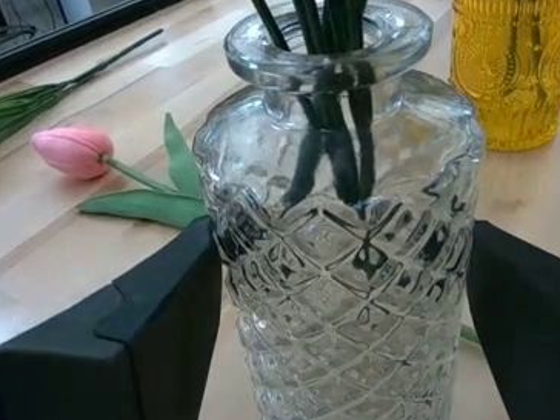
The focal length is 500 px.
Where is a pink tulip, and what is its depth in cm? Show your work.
Pixel: (73, 150)
Edges: (39, 153), (111, 153)
Apparent span = 111 − 39 = 72 px
Real span ≈ 4.0 cm
Distance = focal length × real span / apparent span = 500 × 4.0 / 72 = 27.8 cm
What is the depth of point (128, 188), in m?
0.29
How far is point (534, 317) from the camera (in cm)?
7.8
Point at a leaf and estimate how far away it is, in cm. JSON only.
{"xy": [182, 171], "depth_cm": 27.0}
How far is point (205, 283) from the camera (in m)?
0.09
